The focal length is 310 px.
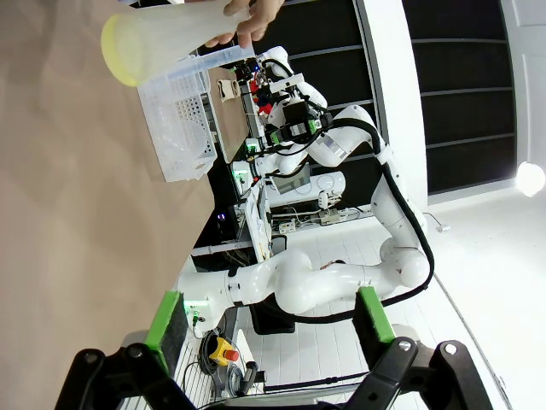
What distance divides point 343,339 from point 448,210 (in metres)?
3.015

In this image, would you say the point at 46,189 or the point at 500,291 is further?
the point at 500,291

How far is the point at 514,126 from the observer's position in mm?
4307

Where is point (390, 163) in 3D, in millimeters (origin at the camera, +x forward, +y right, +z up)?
(751, 305, 121)

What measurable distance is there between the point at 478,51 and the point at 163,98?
211.92 inches

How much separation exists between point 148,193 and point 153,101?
0.187 meters

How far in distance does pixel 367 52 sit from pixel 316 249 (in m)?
2.995

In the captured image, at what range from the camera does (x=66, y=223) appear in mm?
318

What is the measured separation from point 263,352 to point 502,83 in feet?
18.384

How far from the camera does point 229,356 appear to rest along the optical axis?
93.3 centimetres

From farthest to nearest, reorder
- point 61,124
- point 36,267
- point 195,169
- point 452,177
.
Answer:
point 452,177, point 195,169, point 61,124, point 36,267

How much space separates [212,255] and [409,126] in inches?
136.32

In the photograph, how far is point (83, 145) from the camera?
0.372 meters

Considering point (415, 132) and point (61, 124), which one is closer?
point (61, 124)

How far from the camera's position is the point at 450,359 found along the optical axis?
84 millimetres

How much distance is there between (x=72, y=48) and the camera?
1.137 feet

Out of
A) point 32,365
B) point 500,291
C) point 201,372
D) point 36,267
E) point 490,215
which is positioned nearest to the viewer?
point 32,365

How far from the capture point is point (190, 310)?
0.843 m

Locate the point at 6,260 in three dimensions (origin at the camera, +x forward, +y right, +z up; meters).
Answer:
(0.215, -0.257, -0.049)

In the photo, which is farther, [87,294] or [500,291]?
[500,291]

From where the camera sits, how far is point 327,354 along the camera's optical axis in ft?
9.041

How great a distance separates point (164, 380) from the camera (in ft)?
0.269

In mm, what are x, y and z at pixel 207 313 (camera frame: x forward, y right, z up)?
(863, -190, -304)
